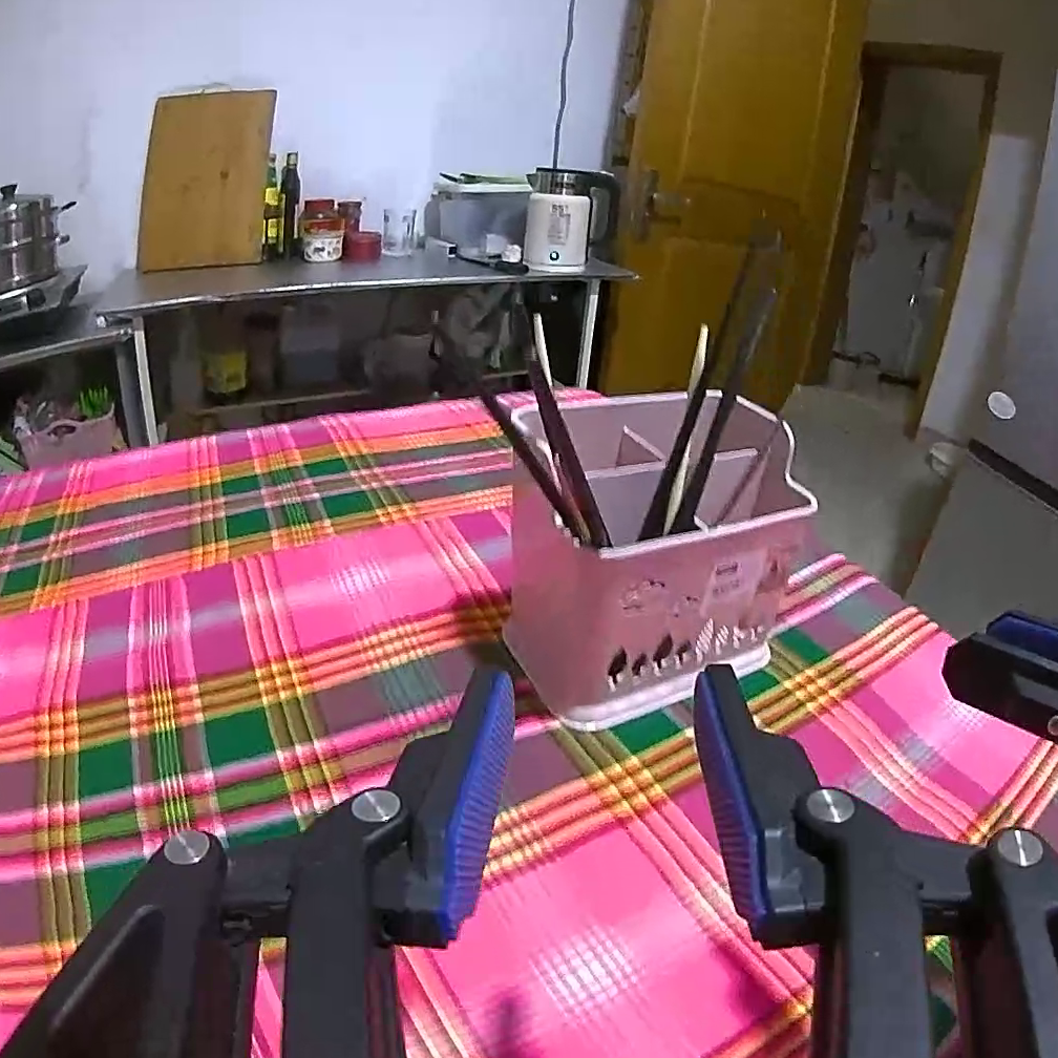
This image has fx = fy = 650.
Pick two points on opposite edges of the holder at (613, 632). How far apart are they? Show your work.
Physical size ≈ 15.3 cm
Edges: (513, 555), (791, 570)
Size in the image = √((791 - 513)² + (570 - 555)²) = 278 px
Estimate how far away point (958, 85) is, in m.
2.45
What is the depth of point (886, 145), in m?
3.02
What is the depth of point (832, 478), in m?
2.39
